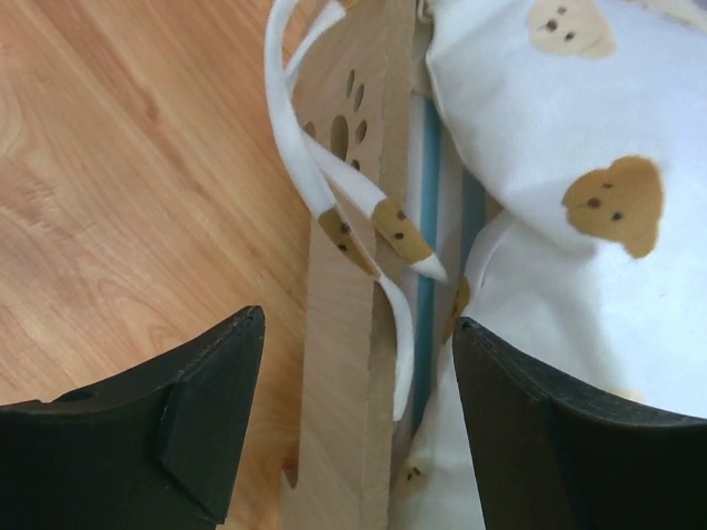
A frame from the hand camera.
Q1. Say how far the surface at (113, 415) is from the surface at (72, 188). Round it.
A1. About 0.25 m.

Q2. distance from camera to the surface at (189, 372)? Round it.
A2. Close to 0.09 m.

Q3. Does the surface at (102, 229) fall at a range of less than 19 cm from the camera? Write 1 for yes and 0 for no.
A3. 0

